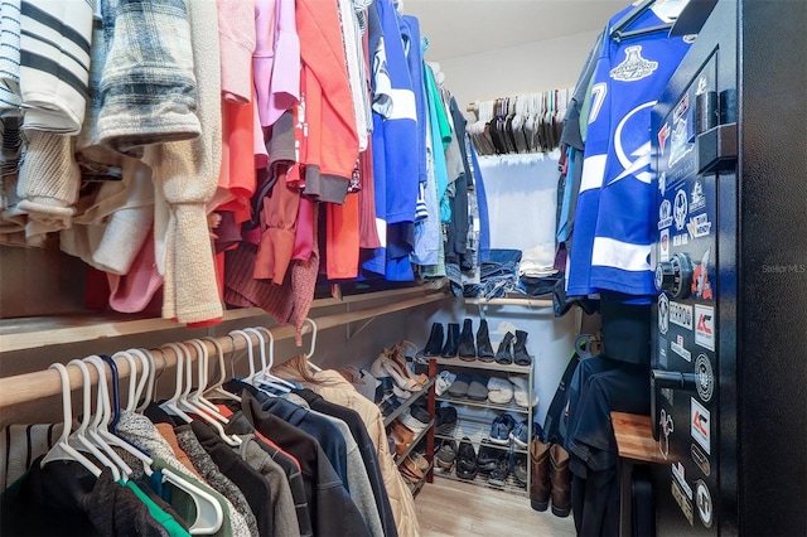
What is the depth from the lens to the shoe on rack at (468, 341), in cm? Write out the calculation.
Opposite edges: (467, 318), (467, 360)
True size across the view ≈ 23.7 cm
Size in pixels = 360 - 318 = 42 px
Focal length ≈ 360 px
Depth = focal length * true size / size in pixels = 360 * 23.7 / 42 = 203.1 cm
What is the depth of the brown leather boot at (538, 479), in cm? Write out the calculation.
Opposite edges: (540, 439), (540, 512)
True size across the view ≈ 35.1 cm
Size in pixels = 512 - 439 = 73 px
Depth = focal length * true size / size in pixels = 360 * 35.1 / 73 = 173.1 cm
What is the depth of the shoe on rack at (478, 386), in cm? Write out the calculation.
Opposite edges: (477, 375), (477, 400)
True size across the view ≈ 13.9 cm
Size in pixels = 400 - 375 = 25 px
Depth = focal length * true size / size in pixels = 360 * 13.9 / 25 = 200.2 cm
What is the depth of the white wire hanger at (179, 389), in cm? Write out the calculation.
Opposite edges: (180, 343), (179, 416)
True size across the view ≈ 12.7 cm
Size in pixels = sqrt((180 - 179)^2 + (416 - 343)^2) = 73 px
Depth = focal length * true size / size in pixels = 360 * 12.7 / 73 = 62.6 cm
